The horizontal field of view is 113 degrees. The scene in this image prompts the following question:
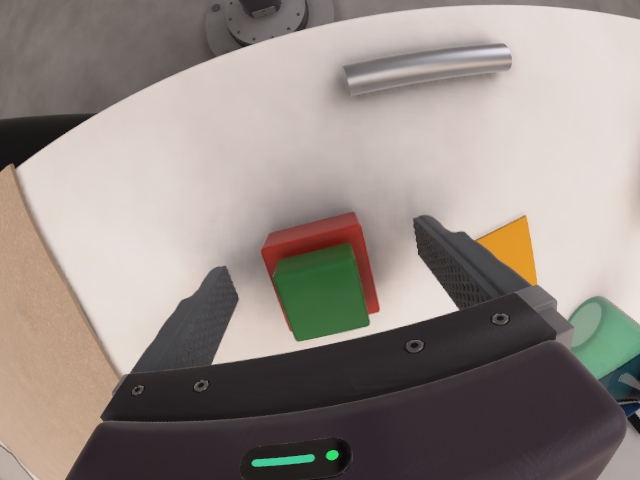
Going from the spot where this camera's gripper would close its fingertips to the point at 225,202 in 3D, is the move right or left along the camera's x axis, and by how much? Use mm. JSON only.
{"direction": "left", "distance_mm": 59}

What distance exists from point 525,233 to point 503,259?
0.025 meters

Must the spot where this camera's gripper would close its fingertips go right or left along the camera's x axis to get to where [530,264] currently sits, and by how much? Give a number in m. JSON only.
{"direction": "right", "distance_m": 0.153}

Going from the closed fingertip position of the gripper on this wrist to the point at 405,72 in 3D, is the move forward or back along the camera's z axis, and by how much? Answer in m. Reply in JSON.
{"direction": "back", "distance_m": 0.035}

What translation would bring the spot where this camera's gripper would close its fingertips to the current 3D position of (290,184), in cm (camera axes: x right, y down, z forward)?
(-1.9, -4.5, 0.2)

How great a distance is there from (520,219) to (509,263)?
1.28 inches

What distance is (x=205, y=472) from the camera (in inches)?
1.73

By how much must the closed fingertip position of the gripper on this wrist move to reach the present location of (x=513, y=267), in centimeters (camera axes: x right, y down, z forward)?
(13.7, 0.8, 1.8)

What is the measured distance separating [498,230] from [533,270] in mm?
50

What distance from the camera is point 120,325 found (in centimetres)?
22.2

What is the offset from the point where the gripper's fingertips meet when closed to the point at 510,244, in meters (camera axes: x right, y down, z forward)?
(0.131, -0.009, 0.012)

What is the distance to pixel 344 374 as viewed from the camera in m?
0.063

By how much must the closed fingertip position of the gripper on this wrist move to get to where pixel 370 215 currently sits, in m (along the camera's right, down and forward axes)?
(0.029, -0.027, 0.008)

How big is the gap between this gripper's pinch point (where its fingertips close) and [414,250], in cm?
6.1

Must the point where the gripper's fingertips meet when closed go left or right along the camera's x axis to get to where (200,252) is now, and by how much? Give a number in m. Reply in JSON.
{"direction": "left", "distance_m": 0.079}

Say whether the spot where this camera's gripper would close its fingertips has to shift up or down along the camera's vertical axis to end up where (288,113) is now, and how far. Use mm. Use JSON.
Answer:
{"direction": "up", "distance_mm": 84}

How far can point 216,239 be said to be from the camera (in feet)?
0.652

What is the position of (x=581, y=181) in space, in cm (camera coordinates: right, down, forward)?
(19.5, -4.4, 18.4)

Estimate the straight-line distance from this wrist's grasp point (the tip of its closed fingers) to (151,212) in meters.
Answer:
0.116

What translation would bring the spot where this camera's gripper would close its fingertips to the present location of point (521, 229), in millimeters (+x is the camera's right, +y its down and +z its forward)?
(138, -19, 9)
